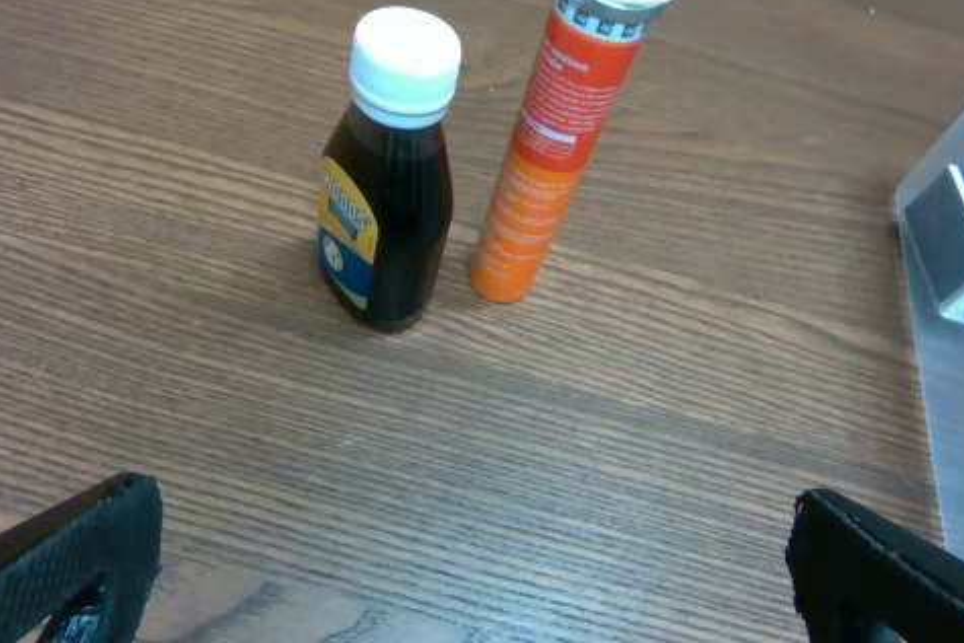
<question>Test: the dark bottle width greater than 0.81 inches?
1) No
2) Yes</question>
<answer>2</answer>
